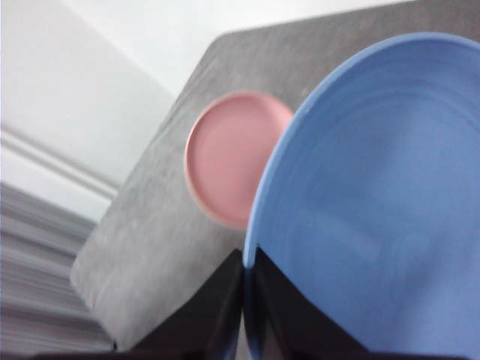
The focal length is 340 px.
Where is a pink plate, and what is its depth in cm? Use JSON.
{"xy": [234, 136], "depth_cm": 50.4}
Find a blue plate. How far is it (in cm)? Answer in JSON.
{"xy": [365, 214], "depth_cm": 17.1}
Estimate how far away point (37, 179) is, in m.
1.386
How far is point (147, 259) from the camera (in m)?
0.695
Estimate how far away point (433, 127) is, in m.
0.178
